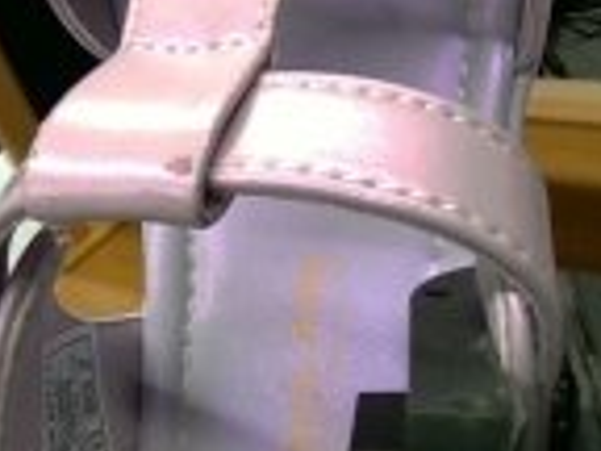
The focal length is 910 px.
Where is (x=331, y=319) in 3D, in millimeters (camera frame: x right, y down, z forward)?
(5, 13, 126)

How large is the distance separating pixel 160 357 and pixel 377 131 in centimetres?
6.8

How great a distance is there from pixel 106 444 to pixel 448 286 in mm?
53

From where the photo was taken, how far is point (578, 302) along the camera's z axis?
0.097 meters

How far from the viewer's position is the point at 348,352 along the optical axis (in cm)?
12.4

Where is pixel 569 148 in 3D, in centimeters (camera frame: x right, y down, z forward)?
(13.8, -4.0, 45.2)

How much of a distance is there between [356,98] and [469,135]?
1.1cm

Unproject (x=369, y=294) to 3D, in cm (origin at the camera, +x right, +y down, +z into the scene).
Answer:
(1.0, 1.0, 12.7)

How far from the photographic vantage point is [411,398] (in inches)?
3.02

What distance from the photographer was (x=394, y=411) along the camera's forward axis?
85mm

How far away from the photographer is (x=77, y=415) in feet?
0.373

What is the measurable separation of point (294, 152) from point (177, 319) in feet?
0.211

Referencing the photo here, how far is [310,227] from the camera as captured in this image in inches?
5.17

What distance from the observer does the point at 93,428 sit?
0.395ft

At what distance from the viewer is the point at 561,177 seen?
0.434 m

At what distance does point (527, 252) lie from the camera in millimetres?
78

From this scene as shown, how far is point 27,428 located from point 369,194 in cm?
4.8
